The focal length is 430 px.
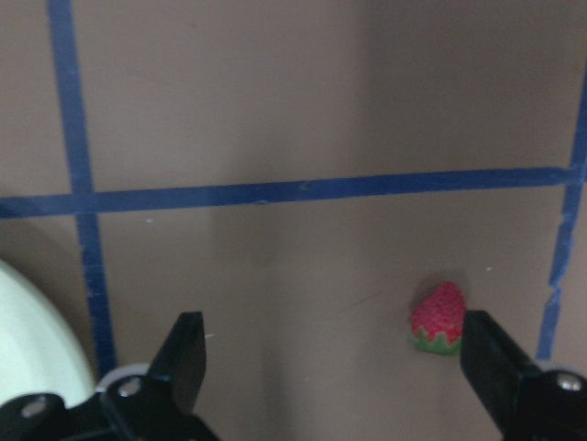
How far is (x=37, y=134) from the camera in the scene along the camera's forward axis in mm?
181

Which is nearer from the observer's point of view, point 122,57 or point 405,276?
point 122,57

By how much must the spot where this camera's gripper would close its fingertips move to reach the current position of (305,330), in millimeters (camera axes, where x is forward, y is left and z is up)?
(63, 9, -19)

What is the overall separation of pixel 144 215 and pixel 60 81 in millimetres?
65

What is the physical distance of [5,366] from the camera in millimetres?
199

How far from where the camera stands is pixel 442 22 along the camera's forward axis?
18.8 cm

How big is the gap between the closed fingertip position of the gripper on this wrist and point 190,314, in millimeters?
51

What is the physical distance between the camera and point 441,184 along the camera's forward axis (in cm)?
20.9

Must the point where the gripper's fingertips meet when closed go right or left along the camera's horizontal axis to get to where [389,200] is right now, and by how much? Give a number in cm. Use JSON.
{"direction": "right", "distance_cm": 3.1}

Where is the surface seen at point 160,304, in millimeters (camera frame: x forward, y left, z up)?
(208, 68, -42)

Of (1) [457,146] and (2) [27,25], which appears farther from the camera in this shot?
(1) [457,146]

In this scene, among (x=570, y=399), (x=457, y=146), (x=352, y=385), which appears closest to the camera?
(x=570, y=399)

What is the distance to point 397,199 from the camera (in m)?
0.208

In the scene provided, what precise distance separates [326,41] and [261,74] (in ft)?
0.102

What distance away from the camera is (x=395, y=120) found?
197 mm

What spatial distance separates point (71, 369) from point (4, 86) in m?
0.124

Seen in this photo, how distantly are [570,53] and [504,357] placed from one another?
0.519 feet

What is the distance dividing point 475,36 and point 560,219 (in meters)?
0.104

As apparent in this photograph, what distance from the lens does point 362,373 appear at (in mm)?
234

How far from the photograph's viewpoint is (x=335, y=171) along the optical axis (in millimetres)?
201

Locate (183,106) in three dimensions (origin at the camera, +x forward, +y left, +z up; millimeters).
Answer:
(185, 50, 49)

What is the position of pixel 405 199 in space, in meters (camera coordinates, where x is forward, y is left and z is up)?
(0.209, -0.051, 0.009)

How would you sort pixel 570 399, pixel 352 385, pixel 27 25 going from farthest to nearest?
pixel 352 385, pixel 27 25, pixel 570 399

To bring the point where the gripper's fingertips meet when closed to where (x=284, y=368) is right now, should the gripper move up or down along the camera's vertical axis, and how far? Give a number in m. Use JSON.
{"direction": "down", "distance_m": 0.041}

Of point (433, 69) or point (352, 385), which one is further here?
point (352, 385)

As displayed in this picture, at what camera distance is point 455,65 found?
193 millimetres

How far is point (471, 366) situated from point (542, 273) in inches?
4.81
